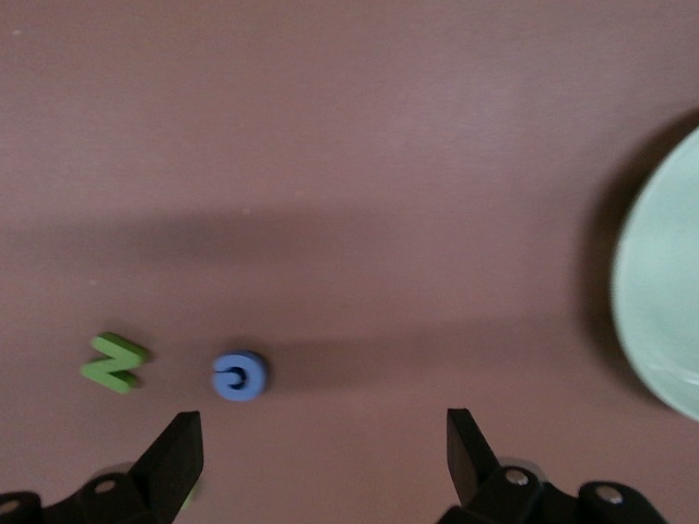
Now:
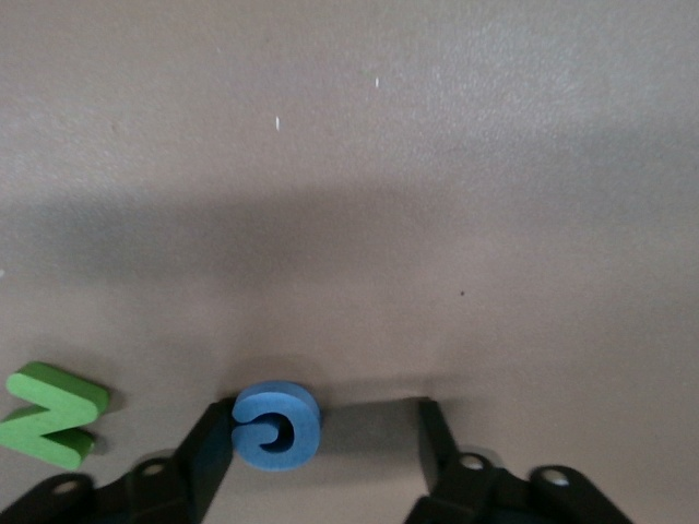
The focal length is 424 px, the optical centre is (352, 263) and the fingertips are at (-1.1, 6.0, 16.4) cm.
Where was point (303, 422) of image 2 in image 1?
[253, 372]
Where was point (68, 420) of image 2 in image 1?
[123, 365]
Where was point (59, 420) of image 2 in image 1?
[118, 365]
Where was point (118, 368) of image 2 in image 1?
[153, 338]
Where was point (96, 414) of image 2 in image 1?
[139, 363]
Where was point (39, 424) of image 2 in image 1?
[107, 366]
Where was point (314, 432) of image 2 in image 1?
[259, 378]
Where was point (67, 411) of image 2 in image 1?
[123, 359]
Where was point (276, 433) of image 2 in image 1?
[237, 379]
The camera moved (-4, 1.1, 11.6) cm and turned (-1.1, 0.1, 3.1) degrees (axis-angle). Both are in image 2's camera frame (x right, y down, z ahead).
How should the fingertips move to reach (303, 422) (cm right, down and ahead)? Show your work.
Same point in image 1: (253, 372)
Lens distortion: small
With the camera's turn undone = (253, 372) rotated by (1.1, -0.1, -3.1) degrees = (258, 369)
Disparity in y = 369 - 422 = -53 px
Pixels from centre = 369 - 263 = 106 px
Depth = (focal length * move down - pixels from centre * move ahead) / disparity = (424 * 1.1 - 106 * 11.6) / (-53) = (466.4 - 1229.6) / (-53) = -763.2 / (-53) = 14.4 cm
Right of the camera = (x - centre x) * depth / focal length = (303 - 352) * 14.4 / 424 = -1.7 cm
Down from the camera = (y - centre y) * depth / focal length = (422 - 263) * 14.4 / 424 = 5.4 cm
From the fingertips = (right, down, depth) - fingertips = (-1.7, 5.4, 14.4) - (-1.1, 6.0, 16.4) = (-0.6, -0.6, -2.0) cm
Between the fingers? yes
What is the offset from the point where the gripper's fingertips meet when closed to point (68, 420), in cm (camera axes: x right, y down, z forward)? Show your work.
Same point in image 1: (123, 365)
Lens distortion: small
With the camera's turn undone = (123, 365) rotated by (1.1, -0.1, -3.1) degrees = (129, 369)
Disparity in x = 129 - 68 = 61 px
Pixels from centre = 129 - 352 = -223 px
Depth = (focal length * move right - pixels from centre * move ahead) / disparity = (424 * (-4) - (-223) * 11.6) / 61 = (-1696 - (-2586.8)) / 61 = 890.8 / 61 = 14.6 cm
Right of the camera: about -9.9 cm
Down from the camera: about 5.5 cm
From the fingertips = (right, down, depth) - fingertips = (-9.9, 5.5, 14.6) - (-1.1, 6.0, 16.4) = (-8.8, -0.5, -1.8) cm
Between the fingers? no
